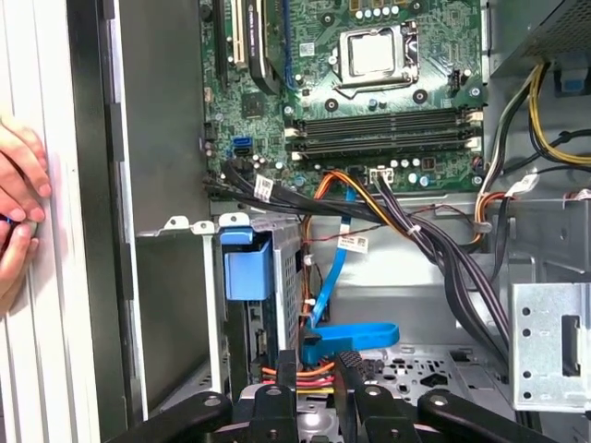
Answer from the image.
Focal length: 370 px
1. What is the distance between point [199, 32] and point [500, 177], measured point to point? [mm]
About 303 millimetres.
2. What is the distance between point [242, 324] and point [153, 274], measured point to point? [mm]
About 88 millimetres.
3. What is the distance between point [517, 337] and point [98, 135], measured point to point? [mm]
About 234 millimetres.
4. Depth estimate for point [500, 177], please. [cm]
About 30.4 centimetres.
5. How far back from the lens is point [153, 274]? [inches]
About 10.1 inches.
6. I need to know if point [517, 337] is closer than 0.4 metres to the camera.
Yes.
